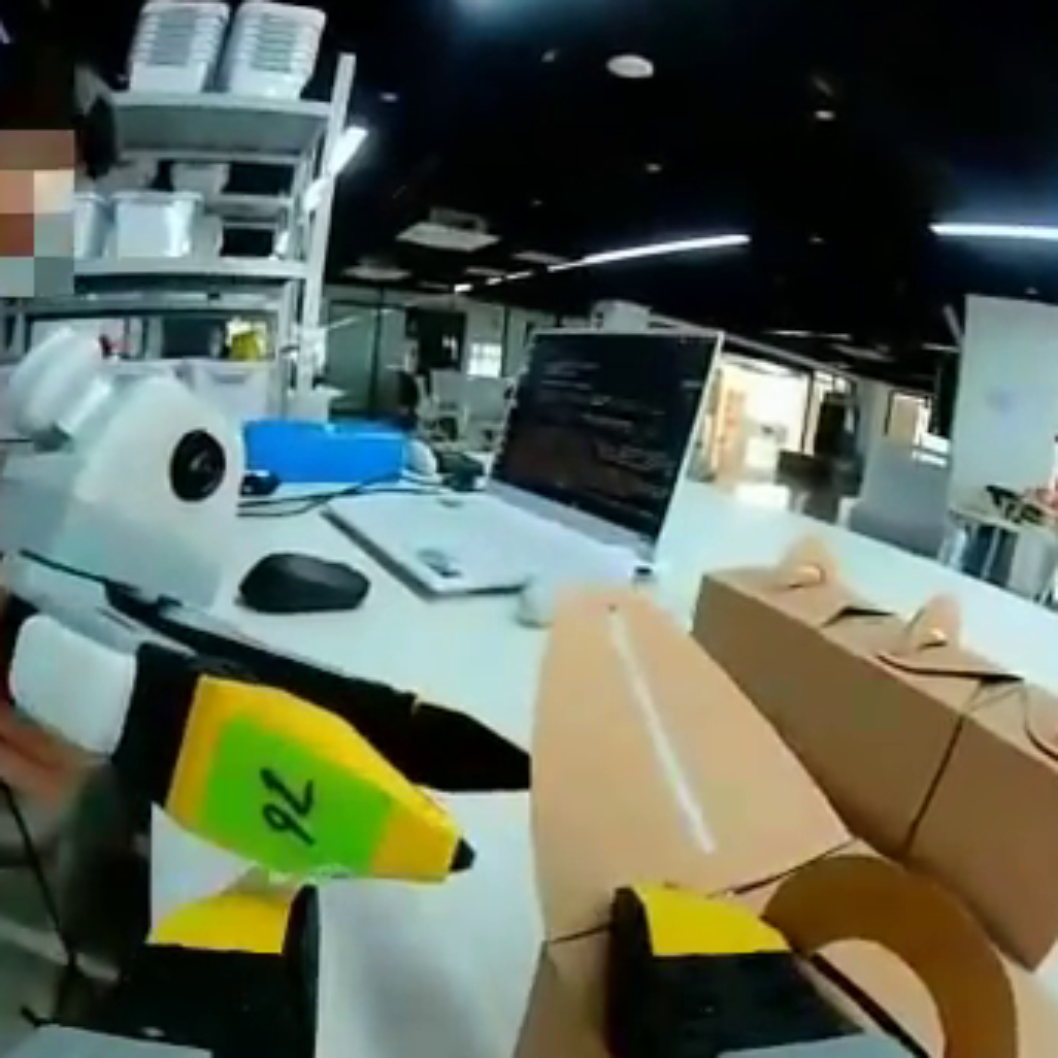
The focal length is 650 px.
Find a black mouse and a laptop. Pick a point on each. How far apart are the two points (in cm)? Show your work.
Black mouse: at (286, 583), depth ≈ 47.3 cm
Laptop: at (573, 502), depth ≈ 75.1 cm
Gap across the image ≈ 27.6 cm
Depth gap = 75.1 - 47.3 = 27.8 cm
Straight-line distance = √(gap across the image² + depth gap²) = √(27.6² + 27.8²) = 39.2 cm
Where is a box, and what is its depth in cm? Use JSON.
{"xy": [663, 781], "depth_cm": 13.1}
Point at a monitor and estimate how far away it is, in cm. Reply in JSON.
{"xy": [610, 403], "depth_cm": 71.9}
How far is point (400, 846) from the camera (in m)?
0.109
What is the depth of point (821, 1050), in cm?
4.9
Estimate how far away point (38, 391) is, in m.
0.157
